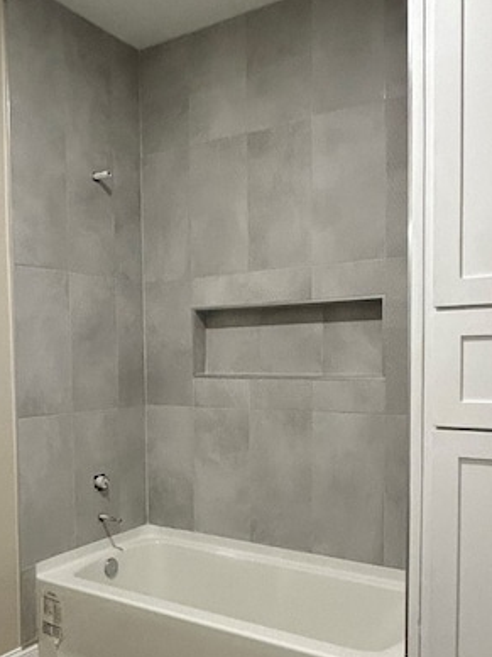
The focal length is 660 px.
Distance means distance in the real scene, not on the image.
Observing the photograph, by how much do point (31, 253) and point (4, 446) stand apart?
28.3 inches

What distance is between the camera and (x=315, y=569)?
8.11 ft

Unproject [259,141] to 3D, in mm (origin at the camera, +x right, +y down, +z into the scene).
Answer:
(40, -730, 2726)

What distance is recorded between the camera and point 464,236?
1.64 meters

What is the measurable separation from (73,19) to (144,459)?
6.06 feet

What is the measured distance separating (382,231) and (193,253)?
0.80 metres

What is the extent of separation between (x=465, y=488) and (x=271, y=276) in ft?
4.20

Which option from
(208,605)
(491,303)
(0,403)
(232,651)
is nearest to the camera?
(491,303)

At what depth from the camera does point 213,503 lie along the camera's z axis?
2.77 m

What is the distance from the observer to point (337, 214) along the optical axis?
2.56 m

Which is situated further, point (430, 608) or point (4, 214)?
point (4, 214)

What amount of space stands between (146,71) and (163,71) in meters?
0.10

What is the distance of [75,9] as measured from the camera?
2.67 metres

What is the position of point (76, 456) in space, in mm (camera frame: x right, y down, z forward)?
(-686, 518, 2575)

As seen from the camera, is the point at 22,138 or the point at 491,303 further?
the point at 22,138

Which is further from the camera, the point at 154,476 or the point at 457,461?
the point at 154,476

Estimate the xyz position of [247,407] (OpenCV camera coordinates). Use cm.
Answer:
(0, 33, 272)

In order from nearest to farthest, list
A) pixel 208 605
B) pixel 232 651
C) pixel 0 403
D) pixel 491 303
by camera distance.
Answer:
pixel 491 303
pixel 232 651
pixel 0 403
pixel 208 605

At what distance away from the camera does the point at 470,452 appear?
1.60 m

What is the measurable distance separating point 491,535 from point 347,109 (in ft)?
5.35

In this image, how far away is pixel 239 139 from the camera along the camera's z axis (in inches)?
109

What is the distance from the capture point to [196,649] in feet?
6.48

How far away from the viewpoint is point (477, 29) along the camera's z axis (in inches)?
64.4
